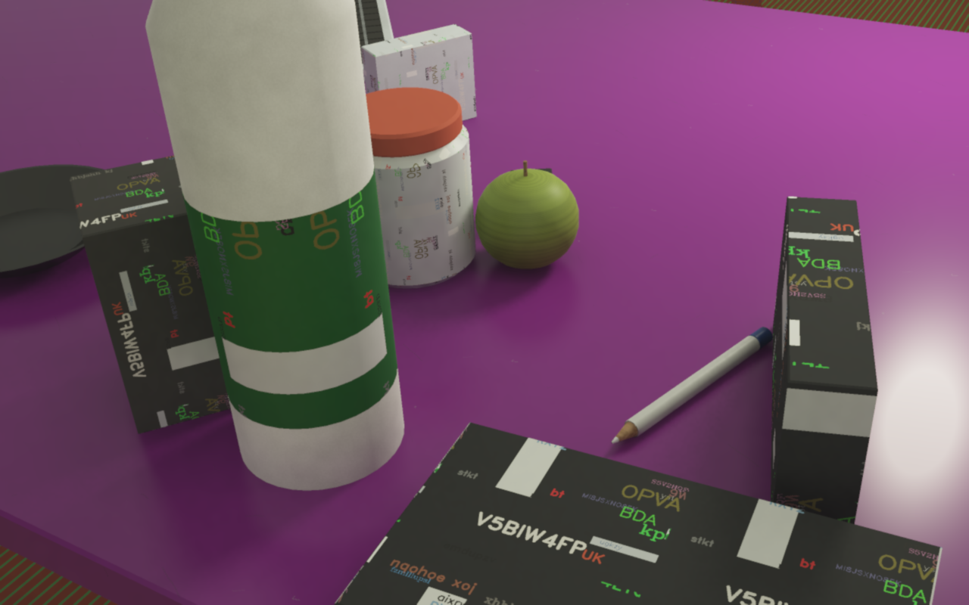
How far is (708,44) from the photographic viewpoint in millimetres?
1057

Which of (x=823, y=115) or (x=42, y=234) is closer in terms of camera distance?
(x=42, y=234)

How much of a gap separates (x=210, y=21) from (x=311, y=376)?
172 millimetres

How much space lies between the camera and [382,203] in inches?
26.80

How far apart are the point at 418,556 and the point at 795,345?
0.191m

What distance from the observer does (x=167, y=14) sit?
0.445 m

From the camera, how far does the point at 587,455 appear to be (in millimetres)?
515

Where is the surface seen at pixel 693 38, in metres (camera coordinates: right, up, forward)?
(0.201, 0.254, 1.072)

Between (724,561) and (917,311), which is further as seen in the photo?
(917,311)

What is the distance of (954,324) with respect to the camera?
0.655m

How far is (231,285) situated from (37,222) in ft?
1.248

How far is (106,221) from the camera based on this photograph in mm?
551

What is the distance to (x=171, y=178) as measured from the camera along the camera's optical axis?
1.929ft

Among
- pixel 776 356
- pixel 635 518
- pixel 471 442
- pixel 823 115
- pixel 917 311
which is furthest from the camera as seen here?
pixel 823 115

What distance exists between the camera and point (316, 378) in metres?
0.526

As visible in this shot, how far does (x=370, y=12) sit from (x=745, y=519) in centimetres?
79.9

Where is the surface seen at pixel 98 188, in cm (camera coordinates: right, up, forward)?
(-20.2, 6.0, 58.2)
